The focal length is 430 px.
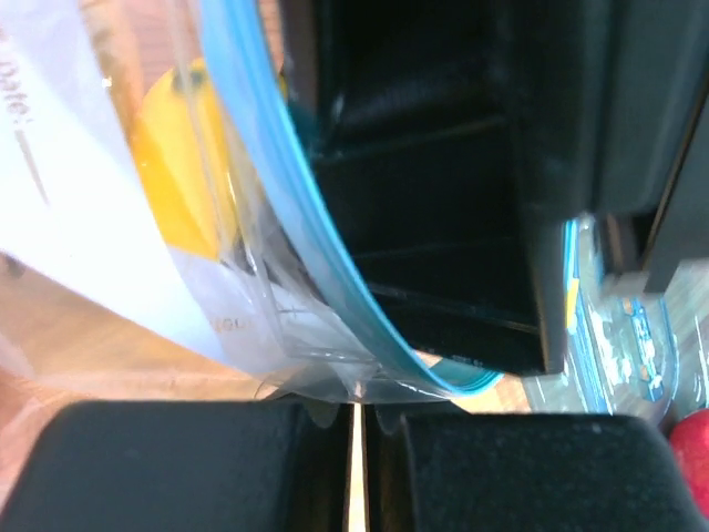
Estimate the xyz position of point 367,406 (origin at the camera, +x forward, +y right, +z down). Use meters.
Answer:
(0.077, 0.001, 0.024)

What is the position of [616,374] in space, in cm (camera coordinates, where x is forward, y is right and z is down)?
(28.5, 17.0, 7.0)

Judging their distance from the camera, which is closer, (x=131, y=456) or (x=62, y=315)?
(x=131, y=456)

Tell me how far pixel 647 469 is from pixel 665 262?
4.1cm

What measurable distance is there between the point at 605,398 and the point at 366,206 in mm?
284

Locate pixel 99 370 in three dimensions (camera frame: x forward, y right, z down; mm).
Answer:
(156, -96, 37)

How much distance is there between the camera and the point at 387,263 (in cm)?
7.6

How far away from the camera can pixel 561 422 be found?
3.2 cm

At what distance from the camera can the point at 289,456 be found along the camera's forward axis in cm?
3.2

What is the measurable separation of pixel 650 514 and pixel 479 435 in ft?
0.039

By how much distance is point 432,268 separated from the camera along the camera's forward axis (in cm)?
7.2

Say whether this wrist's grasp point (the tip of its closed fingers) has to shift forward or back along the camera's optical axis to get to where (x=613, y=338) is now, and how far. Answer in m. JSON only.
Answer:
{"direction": "forward", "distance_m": 0.130}

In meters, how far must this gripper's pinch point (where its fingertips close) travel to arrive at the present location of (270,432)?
0.117

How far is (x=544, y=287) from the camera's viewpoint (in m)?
0.059

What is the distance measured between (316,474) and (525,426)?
2.5 cm

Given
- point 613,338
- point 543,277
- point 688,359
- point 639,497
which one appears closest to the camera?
point 639,497

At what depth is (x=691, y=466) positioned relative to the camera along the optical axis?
288 mm

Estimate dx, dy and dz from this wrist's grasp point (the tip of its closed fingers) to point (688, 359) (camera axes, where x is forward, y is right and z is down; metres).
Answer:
(0.177, 0.250, 0.049)

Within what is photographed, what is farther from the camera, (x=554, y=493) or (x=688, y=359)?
(x=688, y=359)

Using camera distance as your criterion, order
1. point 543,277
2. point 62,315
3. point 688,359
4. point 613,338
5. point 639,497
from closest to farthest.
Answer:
point 639,497 → point 543,277 → point 62,315 → point 613,338 → point 688,359

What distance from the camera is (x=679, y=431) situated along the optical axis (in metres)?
0.303

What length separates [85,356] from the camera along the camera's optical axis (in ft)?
0.486

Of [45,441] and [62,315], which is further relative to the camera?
[62,315]

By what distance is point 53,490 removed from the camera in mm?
29

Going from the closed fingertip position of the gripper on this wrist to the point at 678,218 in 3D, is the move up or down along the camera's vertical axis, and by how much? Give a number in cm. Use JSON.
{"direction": "up", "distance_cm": 2.7}

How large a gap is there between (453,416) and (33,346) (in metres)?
0.157
